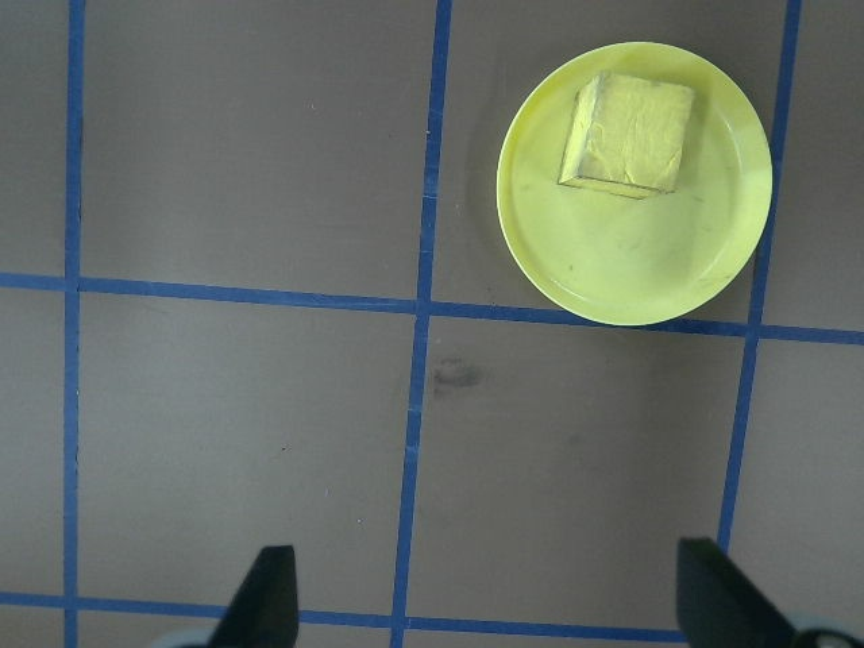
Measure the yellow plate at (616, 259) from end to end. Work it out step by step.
Physical span ≈ 18.2 cm
Opposite edges: (534, 283), (734, 83)
Span in the image = √((734 - 534)² + (283 - 83)²) = 283 px
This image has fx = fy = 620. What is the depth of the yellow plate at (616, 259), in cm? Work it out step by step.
Distance from the camera = focal length × physical span / span in the image = 620 × 18.2 / 283 = 39.9 cm
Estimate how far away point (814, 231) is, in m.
0.439
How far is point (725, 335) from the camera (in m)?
0.447
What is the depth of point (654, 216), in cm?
43.3
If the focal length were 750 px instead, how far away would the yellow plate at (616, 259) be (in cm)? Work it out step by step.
Distance from the camera = focal length × physical span / span in the image = 750 × 18.2 / 283 = 48.2 cm
